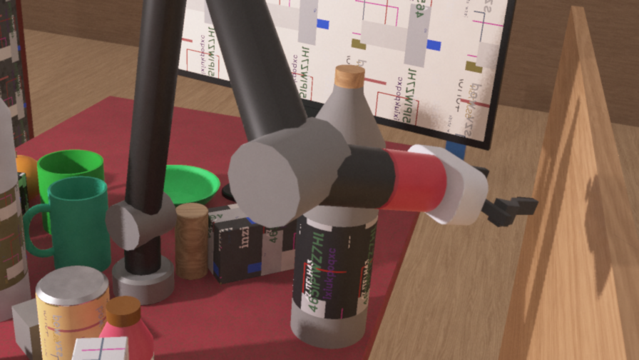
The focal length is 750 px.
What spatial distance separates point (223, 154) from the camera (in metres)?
1.319

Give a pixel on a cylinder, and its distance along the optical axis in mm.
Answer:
(191, 241), 923 mm

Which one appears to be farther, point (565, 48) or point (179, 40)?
point (565, 48)

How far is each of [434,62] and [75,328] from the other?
0.574 metres

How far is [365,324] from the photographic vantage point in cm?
86.5

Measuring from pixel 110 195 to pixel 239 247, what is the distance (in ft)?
1.029

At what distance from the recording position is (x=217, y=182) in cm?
113.3

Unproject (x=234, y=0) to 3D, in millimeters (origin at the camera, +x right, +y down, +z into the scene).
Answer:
(-61, -129, 536)

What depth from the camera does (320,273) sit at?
2.627ft

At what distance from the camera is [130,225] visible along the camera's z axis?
84.4 centimetres

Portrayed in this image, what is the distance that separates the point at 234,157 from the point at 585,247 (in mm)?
299

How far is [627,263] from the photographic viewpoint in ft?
1.536

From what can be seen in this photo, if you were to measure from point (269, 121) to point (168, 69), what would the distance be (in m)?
0.321

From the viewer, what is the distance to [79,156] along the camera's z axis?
1061 millimetres

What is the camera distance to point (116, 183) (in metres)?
1.186

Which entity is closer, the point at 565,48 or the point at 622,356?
the point at 622,356

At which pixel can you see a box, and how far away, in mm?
(247,246), 936 mm

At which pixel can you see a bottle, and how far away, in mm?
(337, 236), 779 mm

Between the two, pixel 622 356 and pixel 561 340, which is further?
pixel 561 340

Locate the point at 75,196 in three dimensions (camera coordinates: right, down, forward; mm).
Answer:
(-313, 21, 959)
